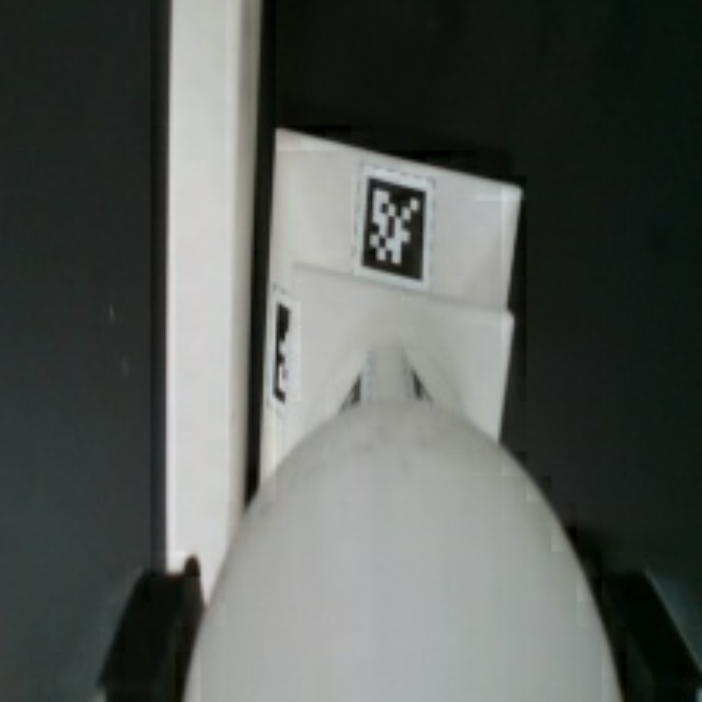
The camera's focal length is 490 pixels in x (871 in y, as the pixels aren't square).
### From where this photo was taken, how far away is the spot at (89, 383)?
~19.6cm

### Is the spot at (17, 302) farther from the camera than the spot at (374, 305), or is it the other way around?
The spot at (17, 302)

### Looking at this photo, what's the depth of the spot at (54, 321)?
~19.2cm

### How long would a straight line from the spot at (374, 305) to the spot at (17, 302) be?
~14.1cm

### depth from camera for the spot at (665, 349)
~19.1cm

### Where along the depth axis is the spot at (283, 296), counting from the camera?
~17.4cm

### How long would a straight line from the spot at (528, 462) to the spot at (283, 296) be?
~10.4cm

